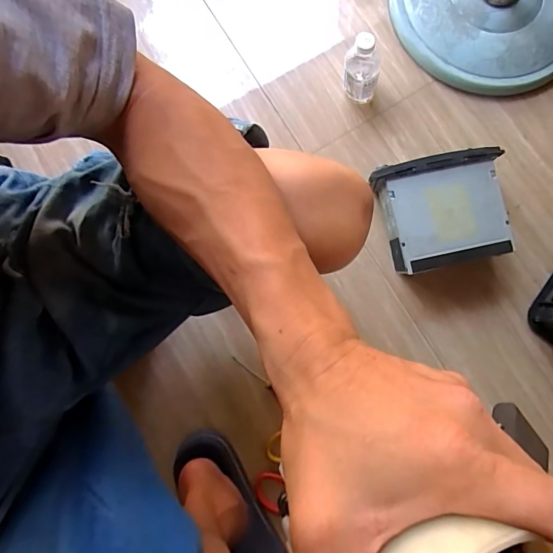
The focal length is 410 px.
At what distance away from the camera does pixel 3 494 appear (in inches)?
14.88

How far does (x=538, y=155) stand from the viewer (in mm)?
665

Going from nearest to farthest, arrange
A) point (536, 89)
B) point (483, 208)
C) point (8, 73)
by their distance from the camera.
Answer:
point (8, 73), point (483, 208), point (536, 89)

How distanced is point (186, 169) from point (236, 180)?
0.101ft

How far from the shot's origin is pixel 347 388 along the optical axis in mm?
196

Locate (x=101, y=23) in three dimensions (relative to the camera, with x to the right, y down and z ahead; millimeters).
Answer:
(-108, -160, 257)

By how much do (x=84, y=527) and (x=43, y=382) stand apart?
11.5 centimetres

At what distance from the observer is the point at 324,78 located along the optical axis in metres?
0.735

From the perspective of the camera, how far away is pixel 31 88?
236 mm

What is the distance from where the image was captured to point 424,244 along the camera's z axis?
60.4cm

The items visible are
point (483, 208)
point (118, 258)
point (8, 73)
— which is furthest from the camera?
point (483, 208)

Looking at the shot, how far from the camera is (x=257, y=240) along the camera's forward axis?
0.238 m

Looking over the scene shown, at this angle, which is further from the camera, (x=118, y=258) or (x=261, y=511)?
(x=261, y=511)

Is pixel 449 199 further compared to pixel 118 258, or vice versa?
pixel 449 199

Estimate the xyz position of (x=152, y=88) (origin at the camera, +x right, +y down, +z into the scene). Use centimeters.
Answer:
(-8.0, -12.6, 27.3)

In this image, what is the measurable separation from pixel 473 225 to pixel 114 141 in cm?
51.1

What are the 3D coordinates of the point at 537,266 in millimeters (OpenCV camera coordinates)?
(468, -18, 669)

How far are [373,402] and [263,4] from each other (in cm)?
85.7

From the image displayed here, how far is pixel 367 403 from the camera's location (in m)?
0.187

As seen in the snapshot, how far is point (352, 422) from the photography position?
184 mm

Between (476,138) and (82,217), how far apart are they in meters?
0.659

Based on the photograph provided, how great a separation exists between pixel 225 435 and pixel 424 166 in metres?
0.548

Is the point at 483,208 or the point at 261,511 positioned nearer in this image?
the point at 483,208
